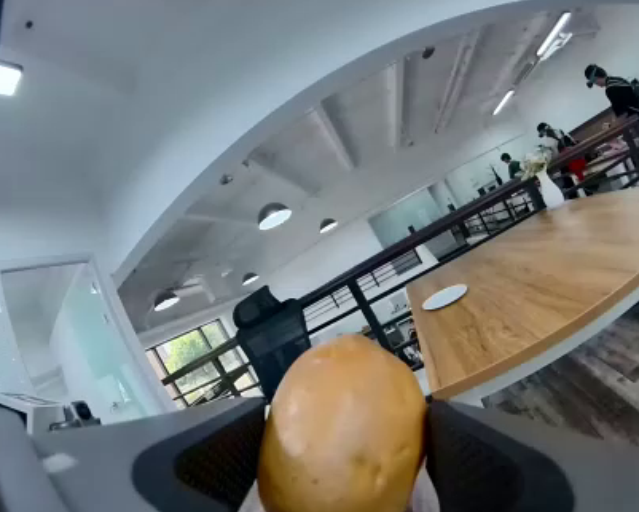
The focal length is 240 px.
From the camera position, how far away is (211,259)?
249.24 inches

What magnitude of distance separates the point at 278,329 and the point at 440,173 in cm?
643.9

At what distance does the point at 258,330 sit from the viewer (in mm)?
1431

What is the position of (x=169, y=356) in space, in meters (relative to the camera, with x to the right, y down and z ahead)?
(-3.883, 2.459, 5.368)

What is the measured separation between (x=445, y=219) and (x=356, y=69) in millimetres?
1166

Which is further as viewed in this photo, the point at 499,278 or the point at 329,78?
the point at 329,78

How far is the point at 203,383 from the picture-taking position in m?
5.145

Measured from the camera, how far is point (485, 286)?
59.9cm

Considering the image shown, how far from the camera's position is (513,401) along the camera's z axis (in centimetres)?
83.1

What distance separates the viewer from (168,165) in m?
1.827

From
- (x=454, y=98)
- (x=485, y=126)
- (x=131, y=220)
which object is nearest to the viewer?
(x=131, y=220)

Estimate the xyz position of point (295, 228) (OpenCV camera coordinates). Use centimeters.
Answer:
(-71.1, -80.7, 715.4)

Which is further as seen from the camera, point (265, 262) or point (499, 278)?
point (265, 262)

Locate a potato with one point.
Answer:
[343,437]

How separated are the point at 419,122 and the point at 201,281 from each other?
6.539m

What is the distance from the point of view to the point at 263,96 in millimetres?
1534

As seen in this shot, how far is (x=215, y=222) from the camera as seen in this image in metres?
5.447

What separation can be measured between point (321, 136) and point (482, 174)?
4.260 meters
